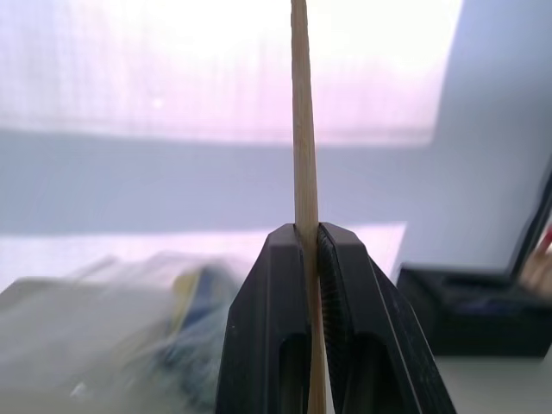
pixel column 304, row 235 camera distance: 9.4 cm
depth reading for pixel column 433, row 95: 70.2 cm
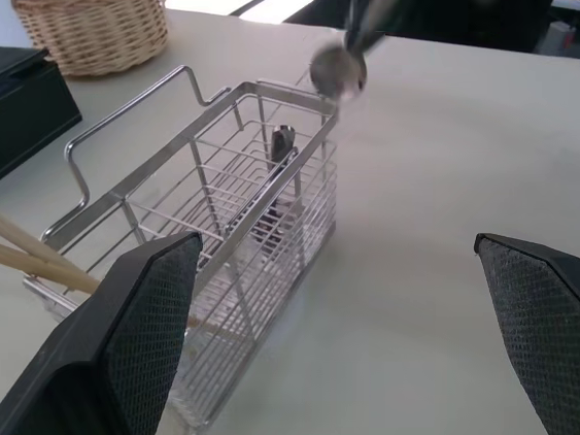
pixel column 152, row 247 camera distance: 8.4 cm
depth reading for pixel column 142, row 355: 6.8 cm
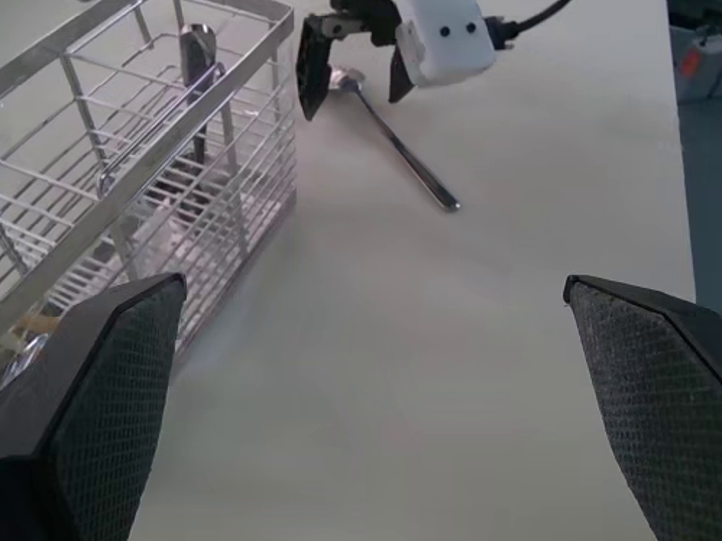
pixel column 113, row 204 camera distance: 18.5 cm
depth reading for pixel column 55, row 362: 6.5 cm
